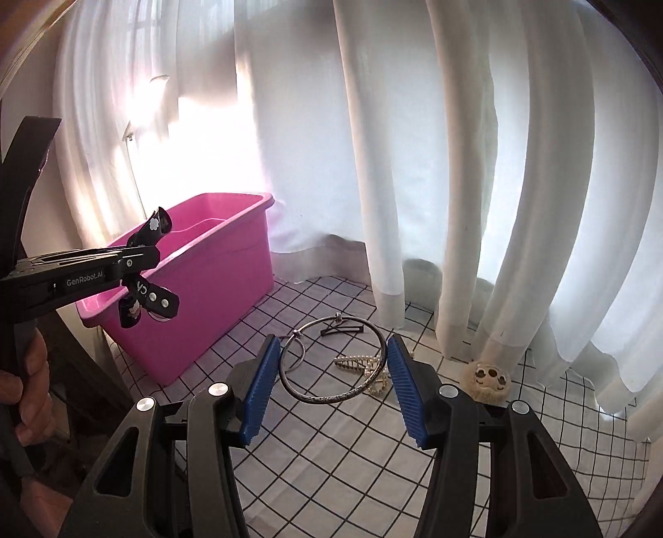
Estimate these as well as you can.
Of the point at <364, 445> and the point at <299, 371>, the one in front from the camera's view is the point at <364, 445>.
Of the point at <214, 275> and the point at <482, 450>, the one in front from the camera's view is the point at <482, 450>.
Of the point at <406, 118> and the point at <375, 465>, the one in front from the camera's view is the point at <375, 465>.
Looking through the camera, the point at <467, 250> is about 249 mm away.
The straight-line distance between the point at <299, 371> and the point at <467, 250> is 276 mm.
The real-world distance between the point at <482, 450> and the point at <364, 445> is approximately 153 mm.
